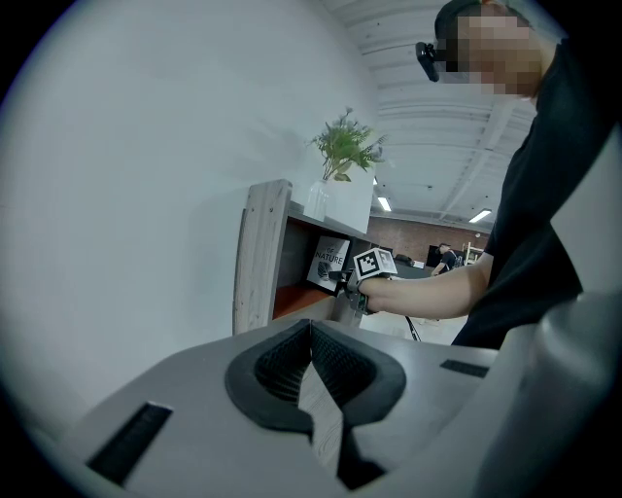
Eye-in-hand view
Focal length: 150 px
### Of the surface at x=340, y=189 and the surface at x=234, y=320, which is a longer way from the camera?
surface at x=340, y=189

### Depth to the surface at x=440, y=181, please. I need it in cm. Leave out the unit.
226.7

### How far away from the viewer does the surface at x=202, y=169 sit in cm? Leave out the unit.
22.1

### How far back from the lens is the surface at x=291, y=217 in cm? Leave out the unit.
25.5

### Order the surface at x=277, y=313 and the surface at x=371, y=172 by distance to the camera: which is closest?
surface at x=277, y=313

### Quick check: how far is the surface at x=234, y=320 from the surface at x=277, y=313 in cm? Leave out the unit.
12.3

